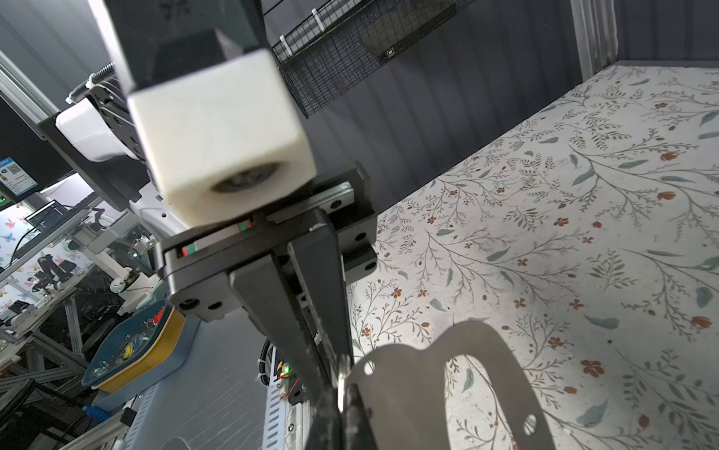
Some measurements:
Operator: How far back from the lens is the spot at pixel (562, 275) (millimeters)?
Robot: Looks like 374 millimeters.
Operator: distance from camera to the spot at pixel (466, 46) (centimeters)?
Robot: 65.0 centimeters or so.
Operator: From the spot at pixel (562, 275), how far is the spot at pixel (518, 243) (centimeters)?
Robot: About 7.6 centimeters.
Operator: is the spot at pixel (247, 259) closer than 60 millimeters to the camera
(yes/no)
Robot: No
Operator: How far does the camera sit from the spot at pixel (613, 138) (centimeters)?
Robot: That's 49.6 centimeters.
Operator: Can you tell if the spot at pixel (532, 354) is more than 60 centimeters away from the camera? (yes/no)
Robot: No
